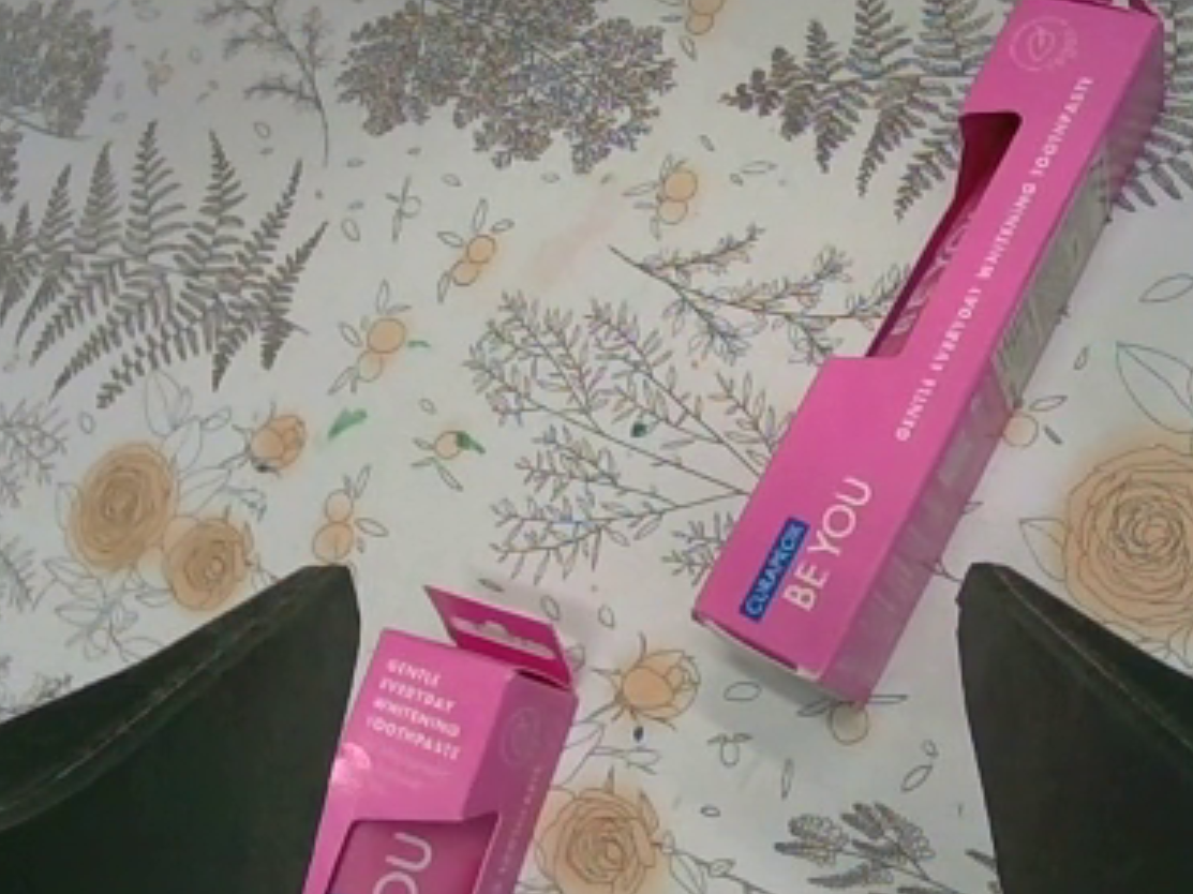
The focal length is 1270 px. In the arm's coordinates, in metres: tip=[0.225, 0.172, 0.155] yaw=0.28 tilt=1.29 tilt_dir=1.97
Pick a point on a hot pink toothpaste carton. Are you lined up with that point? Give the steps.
Hot pink toothpaste carton: at (831, 554)
Spot straight below the gripper: (902, 758)
Error right in the image: about -0.004 m
Error up in the image: about 0.036 m
Image right, in the arm's axes = (cos(yaw), sin(yaw)) = (cos(0.28), sin(0.28)) = (0.961, 0.276)
Image up, in the arm's axes = (-sin(yaw), cos(yaw)) = (-0.276, 0.961)
Move = error right * image right + error up * image up = -0.004 * (0.961, 0.276) + 0.036 * (-0.276, 0.961) = (-0.014, 0.033) m
New position = tip + move = (0.225, 0.172) + (-0.014, 0.033) = (0.211, 0.205) m
Length of the move = sqrt((-0.014)^2 + 0.033^2) = 0.036 m
Lined up (within 0.02 m)? 0.036 >= 0.02, so no
